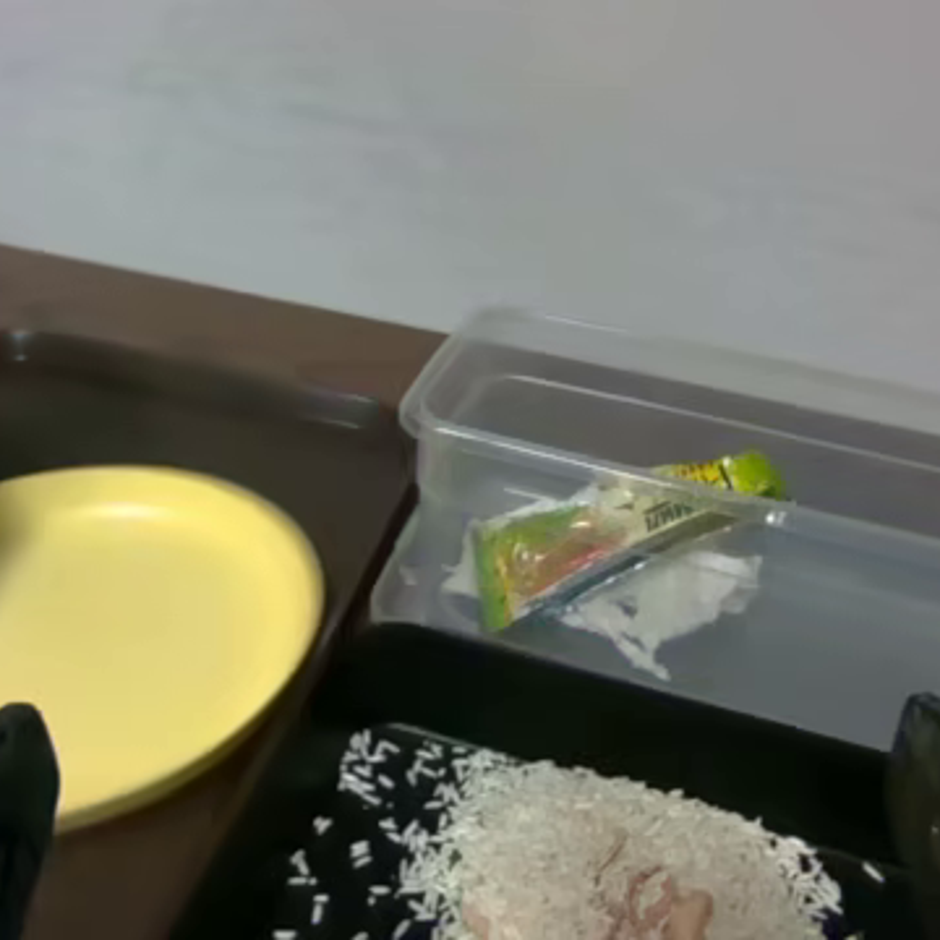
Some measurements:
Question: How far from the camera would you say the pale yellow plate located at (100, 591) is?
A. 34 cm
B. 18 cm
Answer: A. 34 cm

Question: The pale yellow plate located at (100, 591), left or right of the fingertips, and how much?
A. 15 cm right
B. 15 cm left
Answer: B. 15 cm left

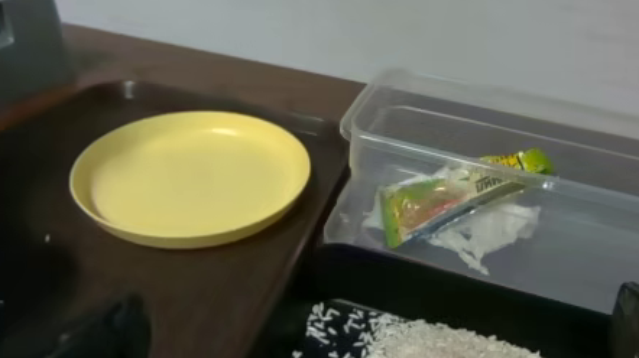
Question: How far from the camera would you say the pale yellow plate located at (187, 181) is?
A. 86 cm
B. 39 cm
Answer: B. 39 cm

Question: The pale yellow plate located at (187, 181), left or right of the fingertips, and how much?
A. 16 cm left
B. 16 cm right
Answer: A. 16 cm left

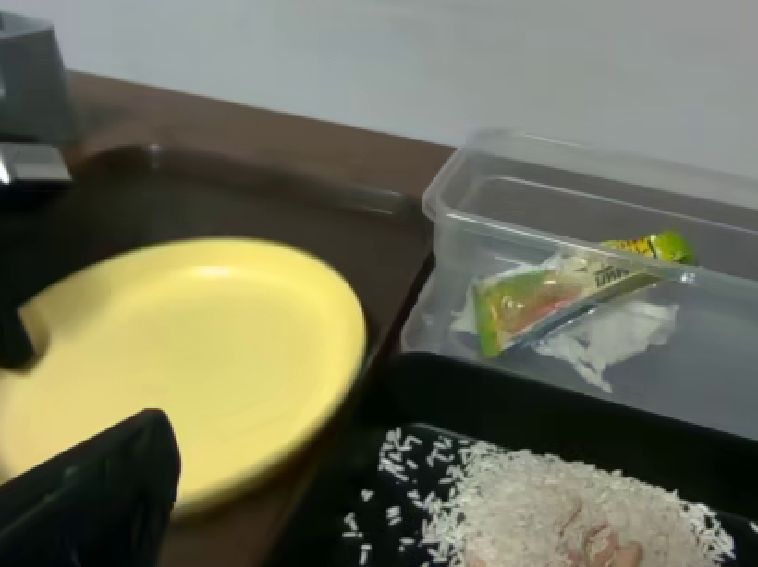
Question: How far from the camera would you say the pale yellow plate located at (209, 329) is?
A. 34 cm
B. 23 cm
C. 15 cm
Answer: A. 34 cm

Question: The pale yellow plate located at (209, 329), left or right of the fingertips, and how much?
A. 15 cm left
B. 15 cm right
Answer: A. 15 cm left

